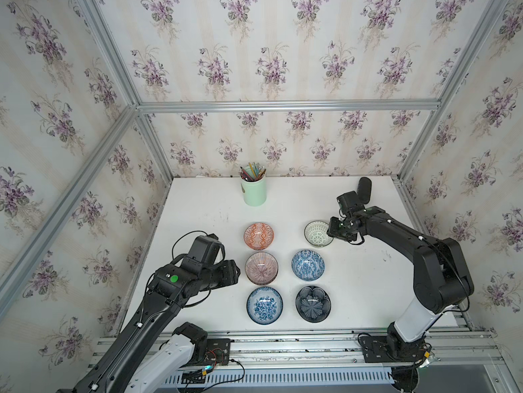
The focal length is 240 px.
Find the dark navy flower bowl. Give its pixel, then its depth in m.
(312, 303), 0.831 m
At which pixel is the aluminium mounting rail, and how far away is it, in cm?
(301, 349), 76.4 cm
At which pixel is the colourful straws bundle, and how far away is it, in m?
(257, 171), 1.064 m
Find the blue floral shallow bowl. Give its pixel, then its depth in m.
(265, 305), 0.833 m
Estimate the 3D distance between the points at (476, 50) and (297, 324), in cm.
106.6
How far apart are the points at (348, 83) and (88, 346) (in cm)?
123.6
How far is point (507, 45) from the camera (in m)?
0.72
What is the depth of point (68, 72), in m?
0.67
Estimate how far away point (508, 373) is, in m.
0.72
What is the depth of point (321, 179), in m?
1.24
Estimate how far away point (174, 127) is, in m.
1.07
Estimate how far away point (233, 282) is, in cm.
65.9
